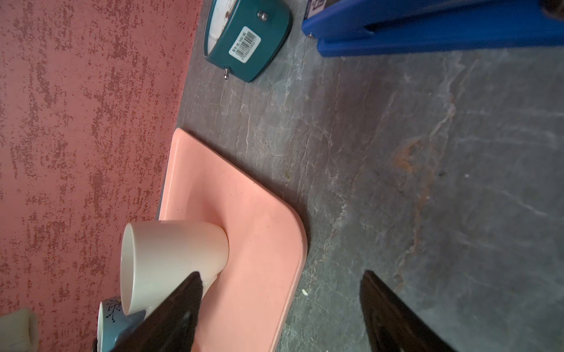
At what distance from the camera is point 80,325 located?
1.962 feet

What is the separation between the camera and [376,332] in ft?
0.267

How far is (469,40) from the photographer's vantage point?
0.323ft

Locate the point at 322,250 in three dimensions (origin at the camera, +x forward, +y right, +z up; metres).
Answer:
(0.160, 0.035, -0.060)

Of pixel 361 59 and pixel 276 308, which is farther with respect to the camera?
pixel 276 308

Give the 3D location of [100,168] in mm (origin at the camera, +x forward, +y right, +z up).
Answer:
(437, -394, 4)

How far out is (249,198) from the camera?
22.9 cm

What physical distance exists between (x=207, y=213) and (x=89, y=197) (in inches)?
13.85

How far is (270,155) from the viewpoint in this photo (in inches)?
8.37

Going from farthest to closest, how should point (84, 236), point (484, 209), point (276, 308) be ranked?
point (84, 236)
point (276, 308)
point (484, 209)

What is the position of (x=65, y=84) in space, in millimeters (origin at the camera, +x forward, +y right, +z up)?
(348, -375, 143)

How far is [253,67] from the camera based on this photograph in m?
0.213

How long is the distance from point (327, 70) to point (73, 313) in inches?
34.41

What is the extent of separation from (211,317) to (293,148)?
9.98 inches

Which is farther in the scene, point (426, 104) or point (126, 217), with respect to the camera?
point (126, 217)

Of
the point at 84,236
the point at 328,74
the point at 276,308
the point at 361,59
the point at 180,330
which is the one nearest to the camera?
the point at 180,330

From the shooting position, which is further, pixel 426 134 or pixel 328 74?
pixel 328 74

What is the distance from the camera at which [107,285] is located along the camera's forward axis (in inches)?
23.08

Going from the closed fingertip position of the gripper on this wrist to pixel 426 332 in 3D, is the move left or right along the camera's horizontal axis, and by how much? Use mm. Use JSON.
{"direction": "right", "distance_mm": 46}

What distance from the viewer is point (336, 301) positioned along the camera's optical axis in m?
0.149

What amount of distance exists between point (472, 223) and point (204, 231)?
0.238 m

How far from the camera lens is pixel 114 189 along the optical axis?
0.474 m

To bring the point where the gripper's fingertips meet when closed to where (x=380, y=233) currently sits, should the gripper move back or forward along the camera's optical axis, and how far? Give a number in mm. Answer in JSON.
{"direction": "forward", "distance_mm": 36}

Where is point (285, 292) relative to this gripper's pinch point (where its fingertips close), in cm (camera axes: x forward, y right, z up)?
(8.7, 0.8, -5.4)

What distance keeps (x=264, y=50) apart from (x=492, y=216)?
8.14 inches

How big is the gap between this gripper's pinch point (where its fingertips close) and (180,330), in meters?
0.041

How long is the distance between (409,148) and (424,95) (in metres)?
0.030
